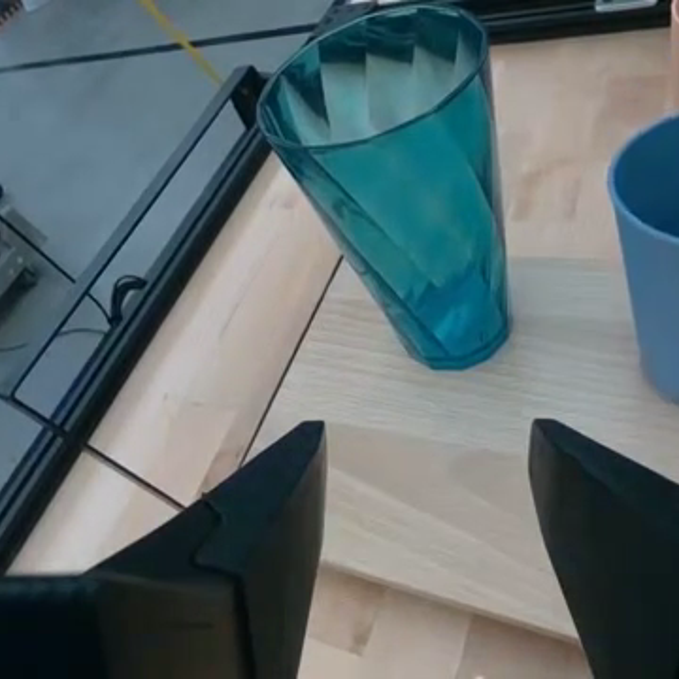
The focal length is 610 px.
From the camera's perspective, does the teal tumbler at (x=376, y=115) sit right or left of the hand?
Left.
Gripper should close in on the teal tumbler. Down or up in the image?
Up.
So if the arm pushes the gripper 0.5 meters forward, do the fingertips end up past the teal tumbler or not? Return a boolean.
True
